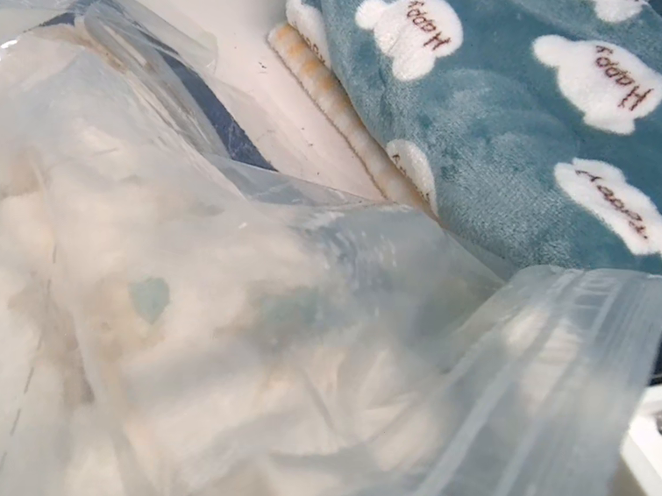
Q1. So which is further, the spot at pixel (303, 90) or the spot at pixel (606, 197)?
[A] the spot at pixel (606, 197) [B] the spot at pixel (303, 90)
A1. [B]

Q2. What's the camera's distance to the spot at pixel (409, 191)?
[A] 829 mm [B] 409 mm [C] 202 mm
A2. [B]

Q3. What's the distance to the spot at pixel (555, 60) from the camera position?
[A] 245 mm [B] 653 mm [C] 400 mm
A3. [C]

